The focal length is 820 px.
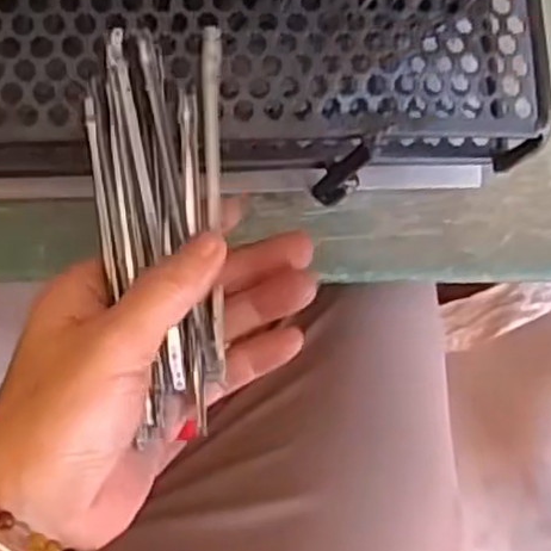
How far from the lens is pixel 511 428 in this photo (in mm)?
1079

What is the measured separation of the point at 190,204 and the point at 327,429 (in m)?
0.21

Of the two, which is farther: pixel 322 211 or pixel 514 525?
pixel 514 525

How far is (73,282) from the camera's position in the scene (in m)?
0.29

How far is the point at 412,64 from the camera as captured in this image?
334mm

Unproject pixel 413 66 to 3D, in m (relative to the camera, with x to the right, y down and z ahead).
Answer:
(0.053, -0.082, 0.334)

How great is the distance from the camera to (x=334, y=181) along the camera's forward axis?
1.215 feet

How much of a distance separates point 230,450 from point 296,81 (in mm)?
221

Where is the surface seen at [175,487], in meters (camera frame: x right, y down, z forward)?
(-0.055, 0.115, 0.442)

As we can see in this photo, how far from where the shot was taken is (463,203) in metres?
0.43

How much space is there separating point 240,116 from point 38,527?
0.17 m

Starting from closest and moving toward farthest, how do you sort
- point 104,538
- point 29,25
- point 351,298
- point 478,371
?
point 104,538
point 29,25
point 351,298
point 478,371

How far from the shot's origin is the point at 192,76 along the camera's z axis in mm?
312

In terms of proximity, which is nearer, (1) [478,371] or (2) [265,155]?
(2) [265,155]

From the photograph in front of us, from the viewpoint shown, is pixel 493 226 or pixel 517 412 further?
pixel 517 412

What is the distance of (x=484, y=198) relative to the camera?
1.432 ft

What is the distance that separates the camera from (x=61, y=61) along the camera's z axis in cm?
30.3

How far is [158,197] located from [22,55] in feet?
0.24

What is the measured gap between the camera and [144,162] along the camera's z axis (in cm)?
29.9

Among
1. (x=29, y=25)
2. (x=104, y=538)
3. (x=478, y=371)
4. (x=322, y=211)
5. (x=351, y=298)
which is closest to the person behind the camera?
(x=104, y=538)

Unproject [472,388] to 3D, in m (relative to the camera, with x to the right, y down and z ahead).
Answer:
(0.245, 0.143, 1.078)

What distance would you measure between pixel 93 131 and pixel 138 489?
0.13m

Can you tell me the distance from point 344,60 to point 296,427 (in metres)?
0.22
